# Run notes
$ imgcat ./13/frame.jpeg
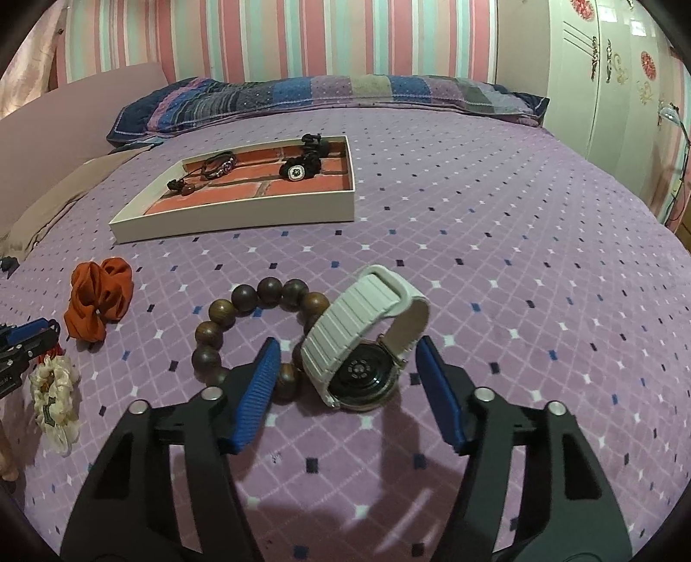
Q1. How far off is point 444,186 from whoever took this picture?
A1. Its depth is about 33.9 cm.

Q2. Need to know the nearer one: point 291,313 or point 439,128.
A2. Looks like point 291,313.

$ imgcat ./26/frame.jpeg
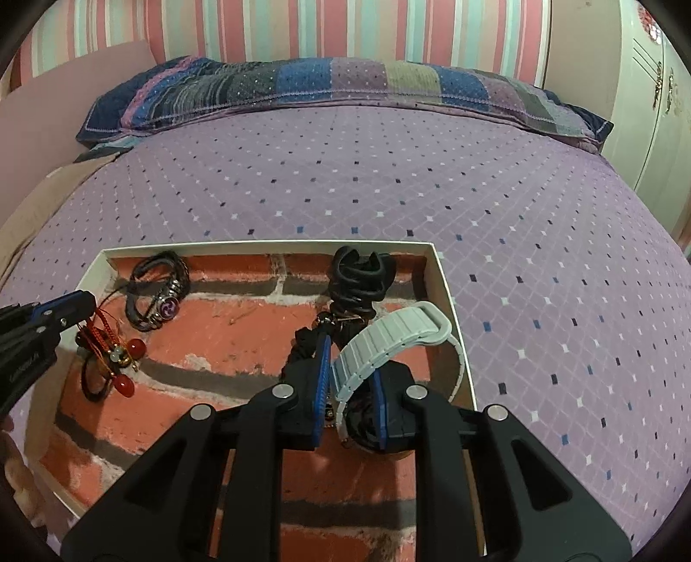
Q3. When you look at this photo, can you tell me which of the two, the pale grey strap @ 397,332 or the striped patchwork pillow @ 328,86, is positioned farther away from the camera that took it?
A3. Farther: the striped patchwork pillow

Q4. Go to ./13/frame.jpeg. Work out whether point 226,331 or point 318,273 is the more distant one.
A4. Probably point 318,273.

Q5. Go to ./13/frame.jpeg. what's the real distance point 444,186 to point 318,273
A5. That's roughly 23.6 cm.

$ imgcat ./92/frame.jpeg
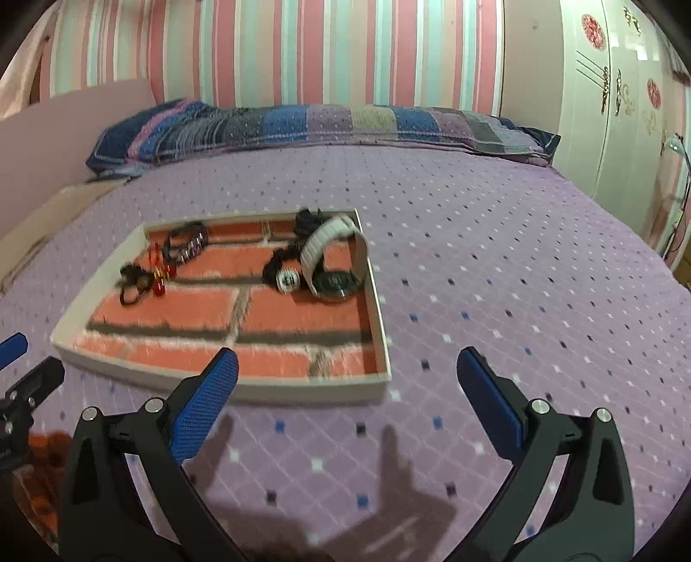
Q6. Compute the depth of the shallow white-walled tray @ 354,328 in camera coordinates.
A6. Approximately 22.4 cm.

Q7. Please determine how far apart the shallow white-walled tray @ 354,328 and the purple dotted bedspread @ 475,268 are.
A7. Looks like 17.6 cm.

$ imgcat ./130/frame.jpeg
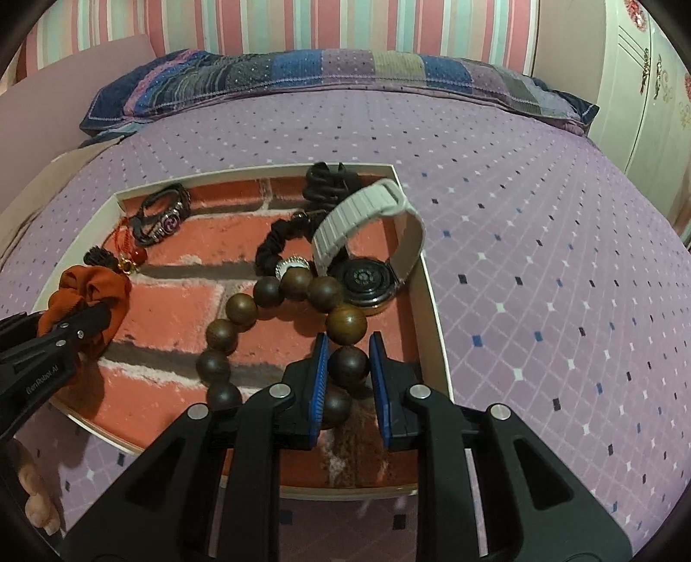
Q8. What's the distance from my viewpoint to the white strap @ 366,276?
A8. I'd say 16.7 cm.

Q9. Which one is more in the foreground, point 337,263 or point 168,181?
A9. That would be point 337,263.

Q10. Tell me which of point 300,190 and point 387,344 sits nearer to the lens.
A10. point 387,344

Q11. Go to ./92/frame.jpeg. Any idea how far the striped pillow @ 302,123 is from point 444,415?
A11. approx 96.1 cm

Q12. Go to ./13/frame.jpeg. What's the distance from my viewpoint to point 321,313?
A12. Somewhere near 17.0 cm.

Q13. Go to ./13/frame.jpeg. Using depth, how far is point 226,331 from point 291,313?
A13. 4.9 cm

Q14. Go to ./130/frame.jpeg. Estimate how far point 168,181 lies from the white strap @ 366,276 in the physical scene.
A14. I get 23.3 cm.

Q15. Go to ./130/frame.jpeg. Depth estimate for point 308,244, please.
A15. Depth: 20.3 cm.

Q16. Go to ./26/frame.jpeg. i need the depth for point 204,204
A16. The camera is 29.9 cm from point 204,204.

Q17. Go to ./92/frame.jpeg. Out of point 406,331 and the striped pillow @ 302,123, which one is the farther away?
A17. The striped pillow @ 302,123 lies farther out.

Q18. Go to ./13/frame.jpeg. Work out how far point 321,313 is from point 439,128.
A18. I get 68.7 cm.

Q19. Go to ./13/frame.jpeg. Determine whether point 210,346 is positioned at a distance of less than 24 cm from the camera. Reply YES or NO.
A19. YES.

